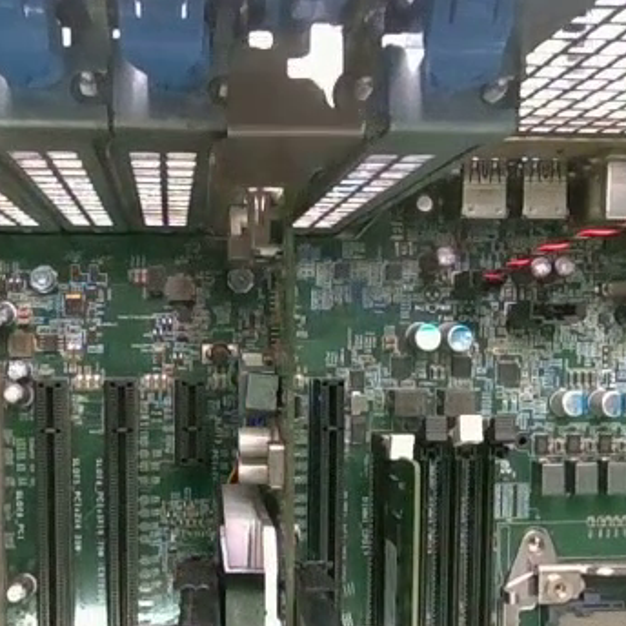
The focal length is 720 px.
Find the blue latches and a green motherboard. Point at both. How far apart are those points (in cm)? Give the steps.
Blue latches: at (161, 4), depth ≈ 8.9 cm
Green motherboard: at (104, 313), depth ≈ 21.3 cm
Difference across the image ≈ 3.9 cm
Depth difference = 21.3 - 8.9 = 12.4 cm
Distance = √(difference across the image² + depth difference²) = √(3.9² + 12.4²) = 13.0 cm
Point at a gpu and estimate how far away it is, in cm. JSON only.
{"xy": [250, 559], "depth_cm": 13.6}
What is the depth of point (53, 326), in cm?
21.2
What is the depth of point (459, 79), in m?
0.10
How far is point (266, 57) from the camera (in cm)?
10.6
